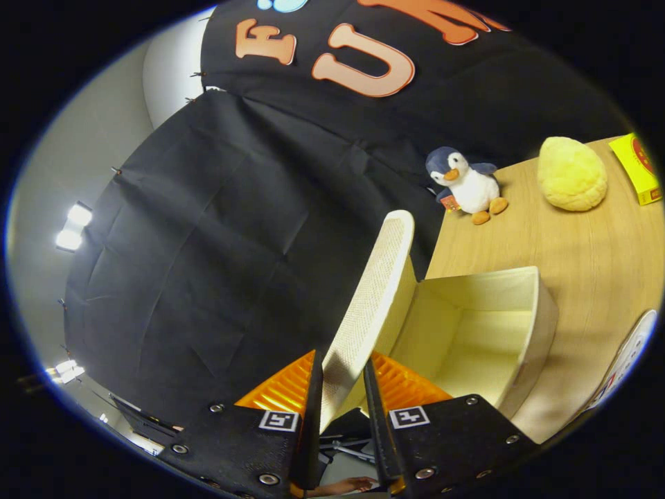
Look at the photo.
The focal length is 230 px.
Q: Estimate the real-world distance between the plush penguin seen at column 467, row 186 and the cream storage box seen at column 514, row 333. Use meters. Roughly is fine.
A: 0.37
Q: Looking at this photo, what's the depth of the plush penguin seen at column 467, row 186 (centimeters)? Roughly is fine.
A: 44
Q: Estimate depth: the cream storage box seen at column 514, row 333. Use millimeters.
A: 262
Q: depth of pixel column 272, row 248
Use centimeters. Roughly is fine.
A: 80
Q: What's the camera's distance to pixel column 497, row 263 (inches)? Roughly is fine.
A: 15
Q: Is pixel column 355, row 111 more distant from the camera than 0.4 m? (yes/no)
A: Yes
